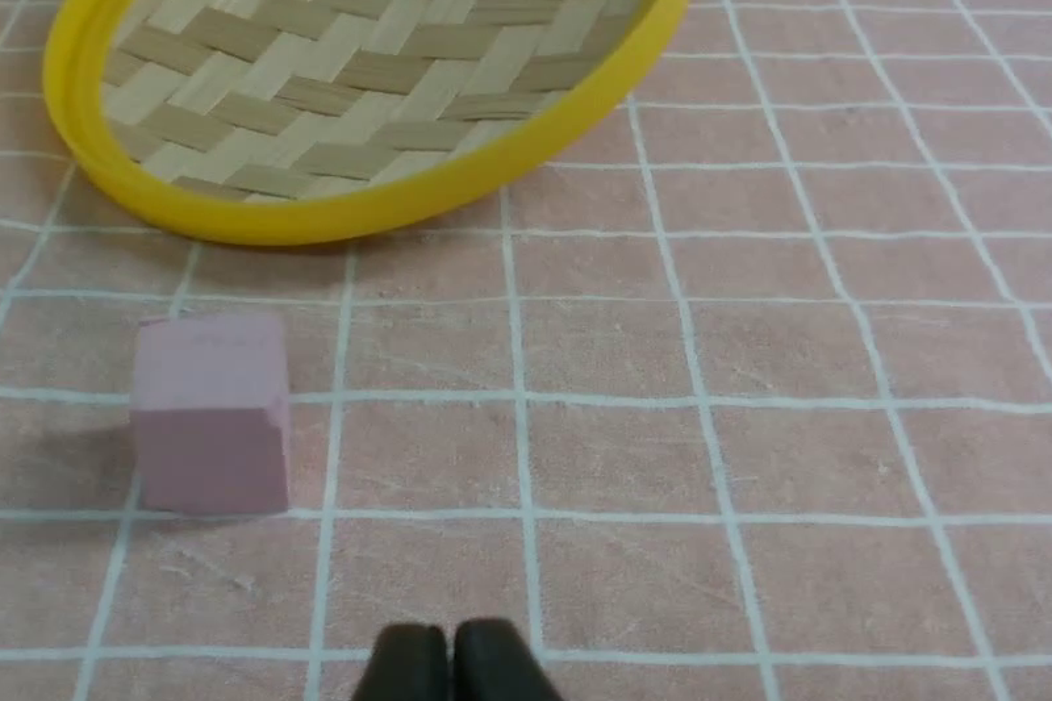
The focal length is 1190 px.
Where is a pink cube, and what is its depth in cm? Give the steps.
Pixel: (211, 376)
Edge pixels: (205, 318), (214, 515)
Size in the image = sqrt((214 - 205)**2 + (515 - 318)**2) = 197 px
True size ~ 4.7 cm
Depth = focal length * true size / size in the image = 1190 * 4.7 / 197 = 28.4 cm
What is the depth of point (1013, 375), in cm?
32.4
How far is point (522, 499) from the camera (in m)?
0.291
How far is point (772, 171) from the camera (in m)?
0.399
